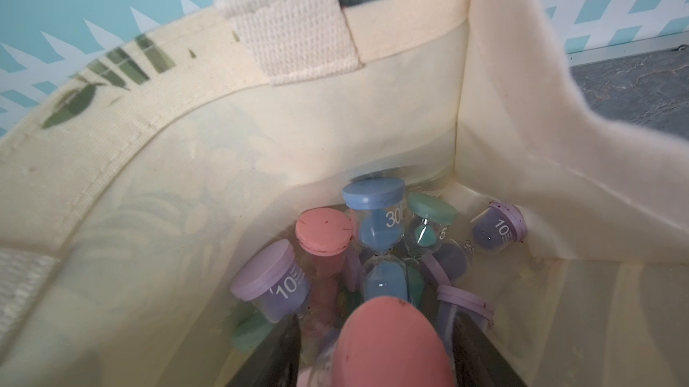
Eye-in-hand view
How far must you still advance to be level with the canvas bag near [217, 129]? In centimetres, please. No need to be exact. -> The fingertips would come level with the canvas bag after a forward move of 6 centimetres.
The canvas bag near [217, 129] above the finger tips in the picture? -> Yes.
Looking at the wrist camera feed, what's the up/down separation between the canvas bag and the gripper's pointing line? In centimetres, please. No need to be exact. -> In the eye-in-hand camera, the up/down gap between the gripper's aim and the canvas bag is 5 centimetres up.
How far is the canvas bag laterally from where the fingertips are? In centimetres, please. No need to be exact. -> To be in line with the canvas bag, the fingertips should slide 7 centimetres left.
